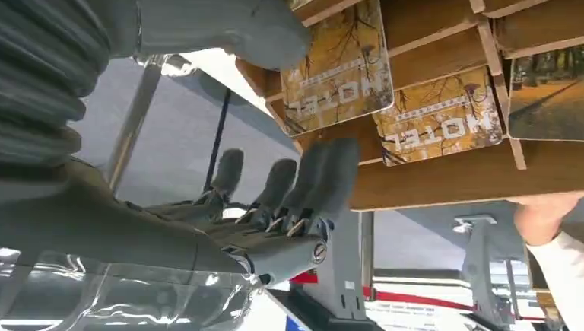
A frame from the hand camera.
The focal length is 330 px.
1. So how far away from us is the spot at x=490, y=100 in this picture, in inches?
5.2
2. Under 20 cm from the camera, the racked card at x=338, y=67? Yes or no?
yes
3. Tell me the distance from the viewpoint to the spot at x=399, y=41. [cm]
12.4
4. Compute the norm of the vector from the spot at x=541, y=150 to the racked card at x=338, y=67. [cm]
9.9
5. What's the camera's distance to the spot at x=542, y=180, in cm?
13.9
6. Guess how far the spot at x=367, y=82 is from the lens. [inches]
5.1
